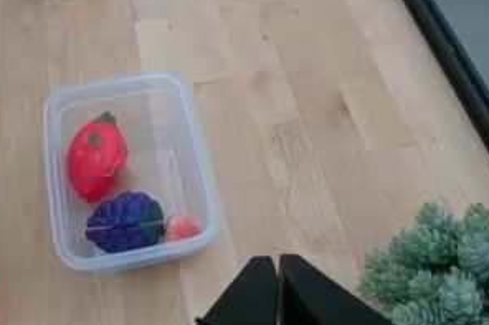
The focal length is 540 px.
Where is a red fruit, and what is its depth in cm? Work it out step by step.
Pixel: (96, 159)
Edge pixels: (79, 128), (113, 190)
Size in pixels = √((113 - 79)² + (190 - 128)²) = 71 px
True size ≈ 5.8 cm
Distance from the camera = focal length × true size / size in pixels = 540 × 5.8 / 71 = 44.1 cm
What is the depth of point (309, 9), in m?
0.589
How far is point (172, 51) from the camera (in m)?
0.551
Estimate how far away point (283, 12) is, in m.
0.585
